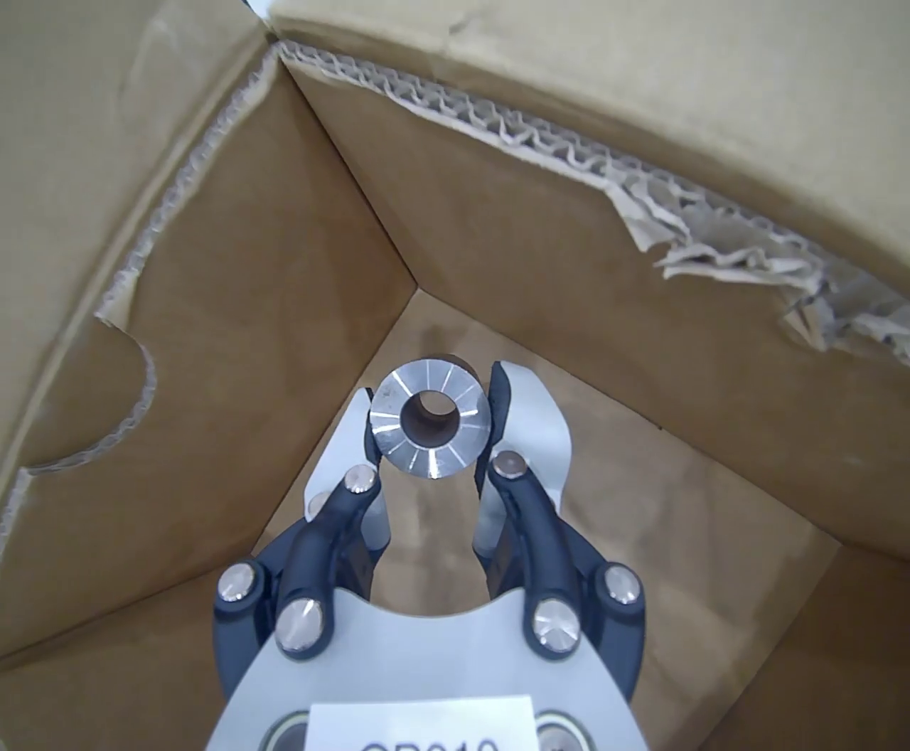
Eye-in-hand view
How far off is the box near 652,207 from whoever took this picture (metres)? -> Estimated at 0.063 m.
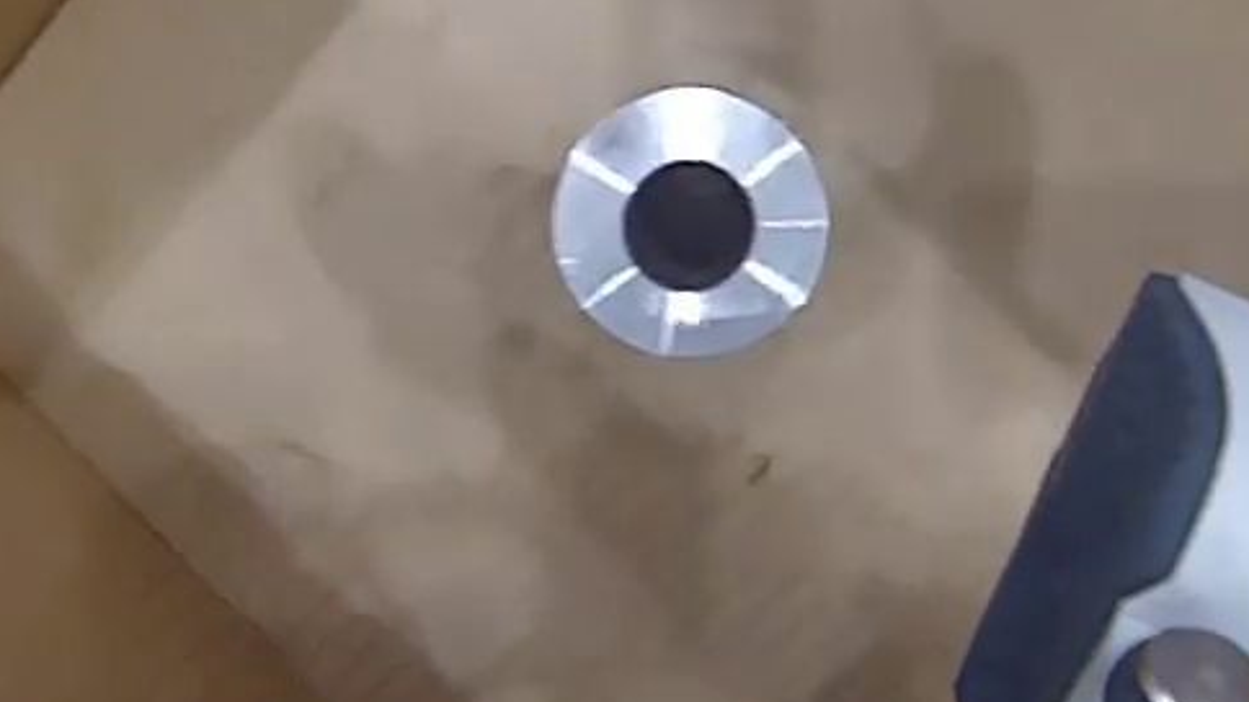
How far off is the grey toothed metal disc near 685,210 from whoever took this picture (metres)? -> Estimated at 0.173 m.
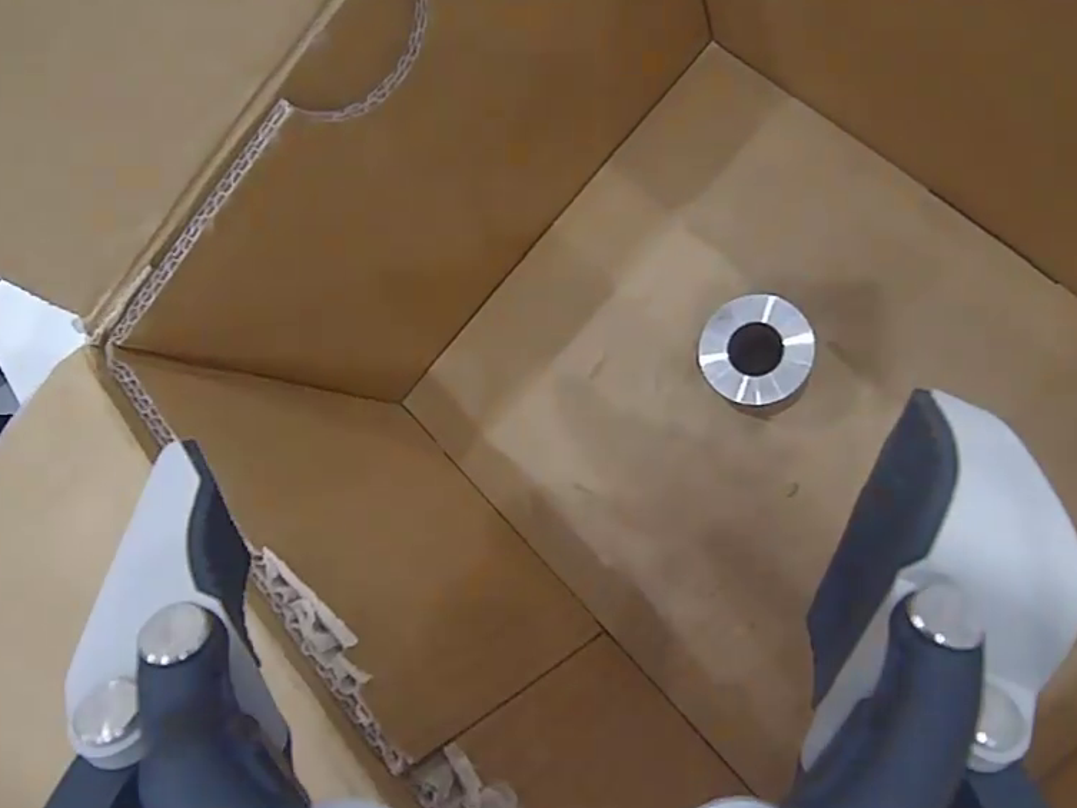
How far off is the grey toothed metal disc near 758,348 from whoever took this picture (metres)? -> Estimated at 0.233 m.
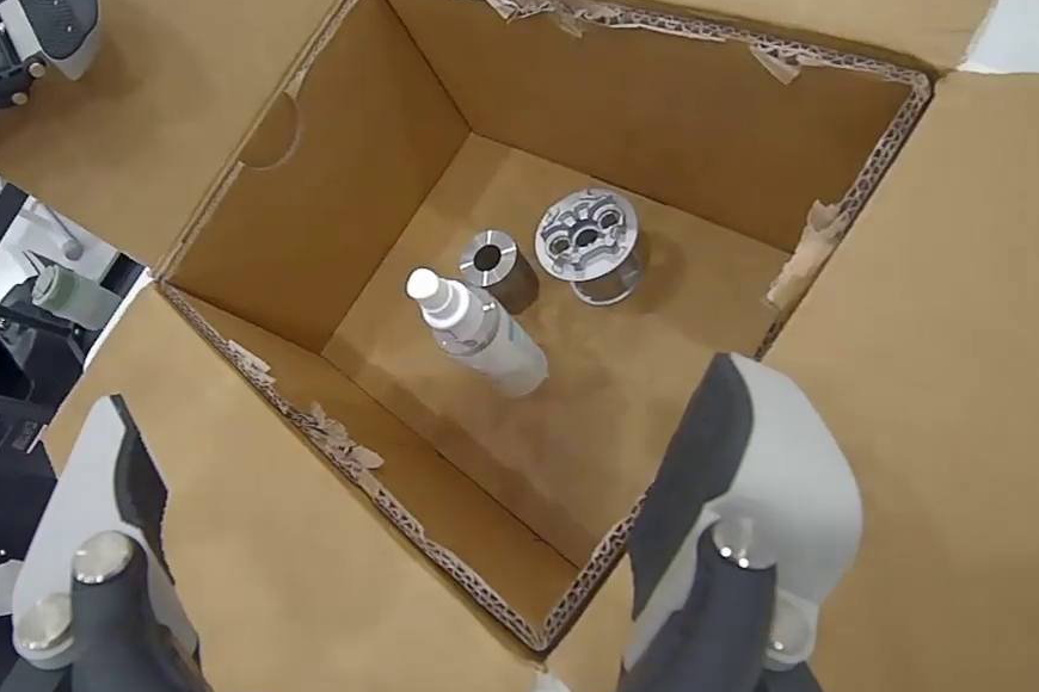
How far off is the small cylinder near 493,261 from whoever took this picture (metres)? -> Estimated at 0.368 m.
